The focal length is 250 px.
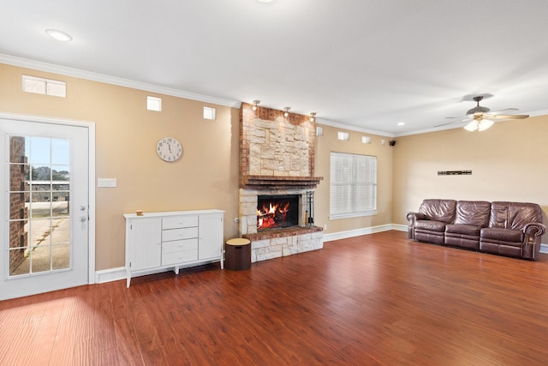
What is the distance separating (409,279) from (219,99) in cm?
429

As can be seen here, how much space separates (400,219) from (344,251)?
3351 millimetres

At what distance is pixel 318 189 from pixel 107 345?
15.5 ft

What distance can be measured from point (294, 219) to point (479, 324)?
11.8 feet

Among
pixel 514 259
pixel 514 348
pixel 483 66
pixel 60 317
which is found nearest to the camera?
pixel 514 348

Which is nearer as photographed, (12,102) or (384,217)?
(12,102)

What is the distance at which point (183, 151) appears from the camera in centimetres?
423

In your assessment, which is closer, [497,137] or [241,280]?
[241,280]

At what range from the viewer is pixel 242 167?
475 cm

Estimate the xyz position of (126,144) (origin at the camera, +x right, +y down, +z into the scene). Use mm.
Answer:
(-2210, -576, 3762)

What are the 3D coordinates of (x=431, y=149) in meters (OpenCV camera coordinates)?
(4.37, -0.93, 7.00)

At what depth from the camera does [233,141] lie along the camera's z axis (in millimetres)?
4758

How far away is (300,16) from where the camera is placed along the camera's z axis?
2262mm

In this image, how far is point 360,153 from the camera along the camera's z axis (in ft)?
22.6

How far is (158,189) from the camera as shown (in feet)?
13.2

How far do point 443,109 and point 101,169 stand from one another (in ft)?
20.4

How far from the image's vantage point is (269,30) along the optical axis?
8.11 ft

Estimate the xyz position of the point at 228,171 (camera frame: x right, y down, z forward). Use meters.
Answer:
(-0.86, -0.22, 4.71)

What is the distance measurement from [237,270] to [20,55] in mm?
4006

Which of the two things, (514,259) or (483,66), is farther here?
(514,259)

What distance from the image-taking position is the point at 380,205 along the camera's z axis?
748cm

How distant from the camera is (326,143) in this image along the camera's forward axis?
6172 millimetres

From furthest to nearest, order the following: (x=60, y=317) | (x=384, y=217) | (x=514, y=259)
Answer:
(x=384, y=217) → (x=514, y=259) → (x=60, y=317)
